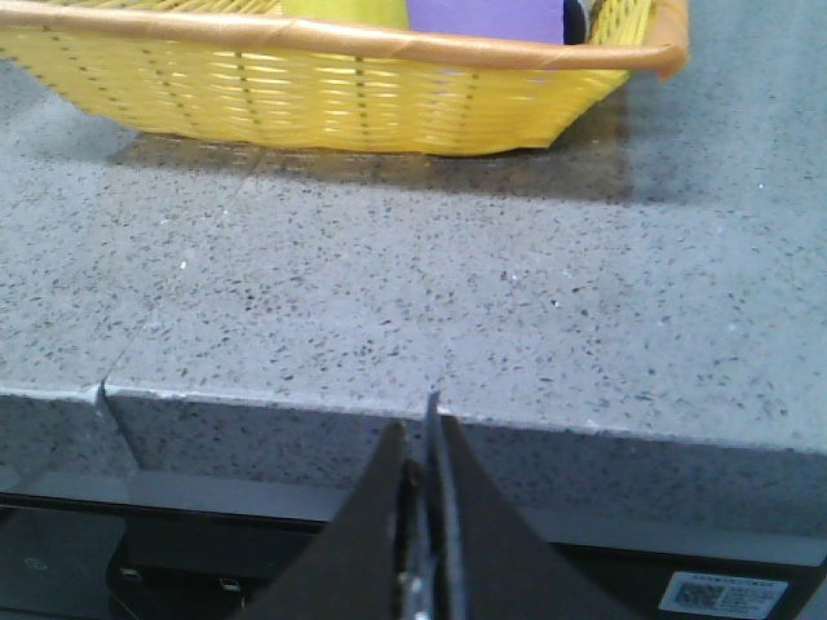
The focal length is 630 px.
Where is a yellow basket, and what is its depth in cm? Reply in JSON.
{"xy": [208, 70], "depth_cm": 24.4}
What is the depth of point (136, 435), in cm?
19.4
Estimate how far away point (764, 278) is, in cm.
21.0
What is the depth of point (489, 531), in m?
0.077
